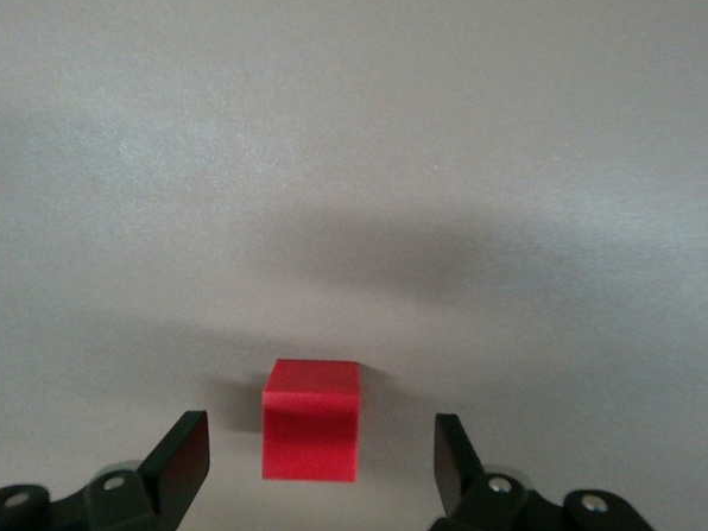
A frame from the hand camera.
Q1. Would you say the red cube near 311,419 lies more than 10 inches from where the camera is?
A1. No.

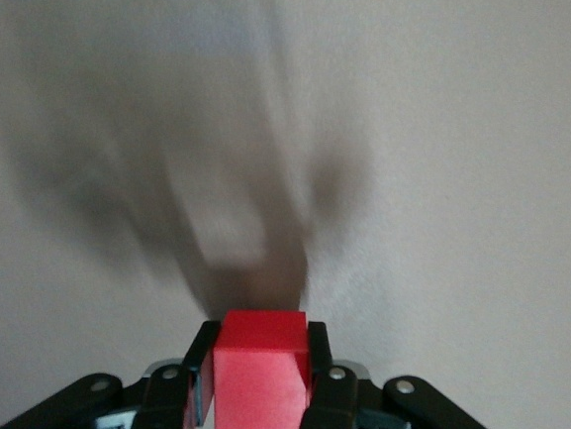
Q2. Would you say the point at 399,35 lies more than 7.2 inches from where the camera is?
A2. No.

